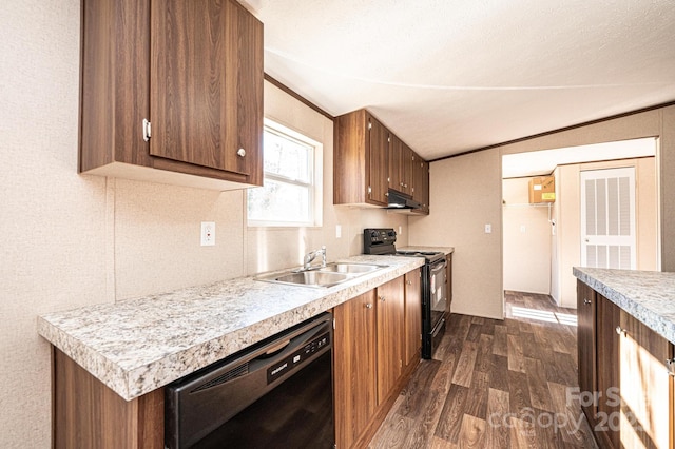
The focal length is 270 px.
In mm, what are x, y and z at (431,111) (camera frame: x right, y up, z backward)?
(852, 1024, -2457)

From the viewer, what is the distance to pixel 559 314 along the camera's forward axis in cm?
376

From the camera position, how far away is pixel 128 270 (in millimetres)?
1083

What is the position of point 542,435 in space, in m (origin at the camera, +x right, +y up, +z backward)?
(1.21, -1.25, -1.61)

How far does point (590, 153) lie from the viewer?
3.46 m

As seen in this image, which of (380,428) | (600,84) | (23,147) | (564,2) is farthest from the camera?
(600,84)

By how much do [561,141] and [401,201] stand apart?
2143mm

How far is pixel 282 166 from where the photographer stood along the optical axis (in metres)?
2.04

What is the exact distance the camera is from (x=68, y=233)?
95 cm

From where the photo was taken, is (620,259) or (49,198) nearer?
(49,198)

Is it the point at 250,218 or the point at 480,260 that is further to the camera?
the point at 480,260

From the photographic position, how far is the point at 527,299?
14.7ft

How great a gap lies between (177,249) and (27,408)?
0.66m

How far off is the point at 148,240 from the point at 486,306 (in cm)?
398

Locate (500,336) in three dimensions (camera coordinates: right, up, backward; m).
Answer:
(1.84, -1.27, -3.07)

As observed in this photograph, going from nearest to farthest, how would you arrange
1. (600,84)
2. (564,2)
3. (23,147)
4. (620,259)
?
(23,147), (564,2), (600,84), (620,259)

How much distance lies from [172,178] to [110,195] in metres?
0.23

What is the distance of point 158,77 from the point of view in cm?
90

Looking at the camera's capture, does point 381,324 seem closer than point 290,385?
No

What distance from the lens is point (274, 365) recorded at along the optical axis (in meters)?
0.85

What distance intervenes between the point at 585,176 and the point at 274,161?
14.8 feet

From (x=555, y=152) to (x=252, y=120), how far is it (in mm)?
3868

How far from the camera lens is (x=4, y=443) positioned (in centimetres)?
81
